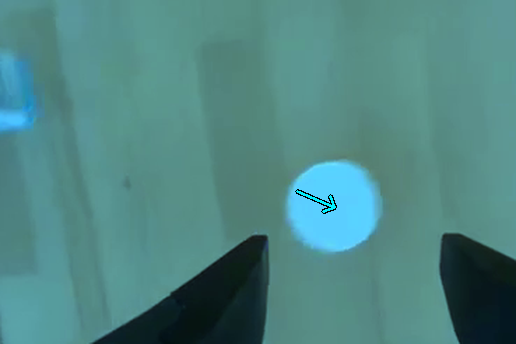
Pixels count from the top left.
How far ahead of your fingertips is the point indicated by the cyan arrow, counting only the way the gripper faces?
I'd say 9.1 centimeters.
